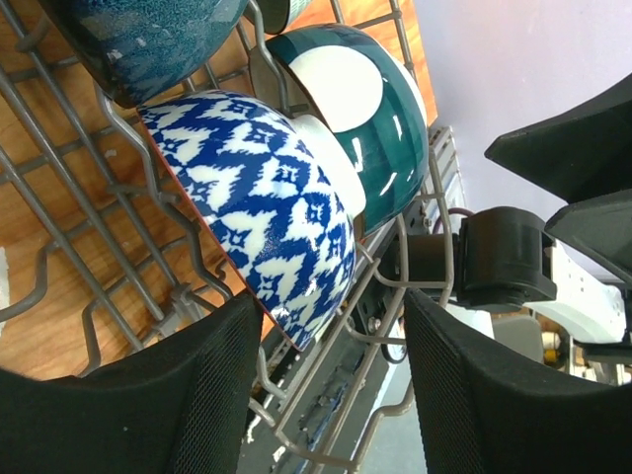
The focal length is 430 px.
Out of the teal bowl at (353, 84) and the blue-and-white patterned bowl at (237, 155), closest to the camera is the blue-and-white patterned bowl.
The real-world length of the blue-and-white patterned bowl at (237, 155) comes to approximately 9 centimeters.
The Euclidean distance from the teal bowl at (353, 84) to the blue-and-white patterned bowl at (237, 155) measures 8 centimeters.
